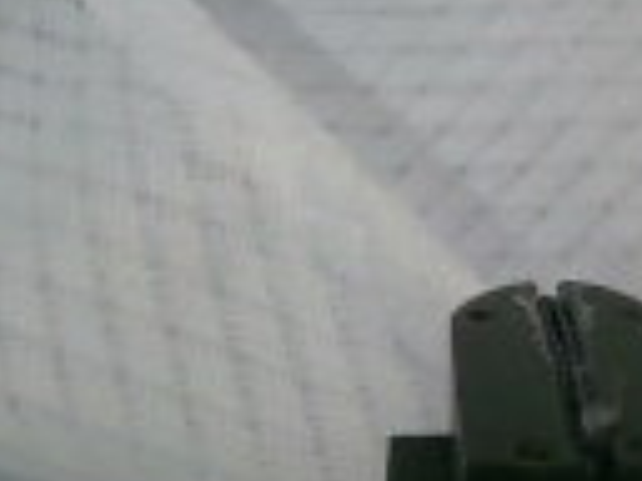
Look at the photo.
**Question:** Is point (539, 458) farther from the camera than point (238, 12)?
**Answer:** no

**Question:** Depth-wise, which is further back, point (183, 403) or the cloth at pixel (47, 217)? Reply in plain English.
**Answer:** Seen from the camera, of point (183, 403) and the cloth at pixel (47, 217) the further one is the cloth at pixel (47, 217).

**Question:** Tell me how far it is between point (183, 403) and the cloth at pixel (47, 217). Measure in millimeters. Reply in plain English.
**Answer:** Taking depth into account, point (183, 403) and the cloth at pixel (47, 217) are 35 mm apart.

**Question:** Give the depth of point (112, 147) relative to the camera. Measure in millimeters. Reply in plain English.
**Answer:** From the look of it, point (112, 147) is 144 mm from the camera.

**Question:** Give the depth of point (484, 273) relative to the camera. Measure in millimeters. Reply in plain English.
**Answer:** The distance from the camera to point (484, 273) is 120 mm.

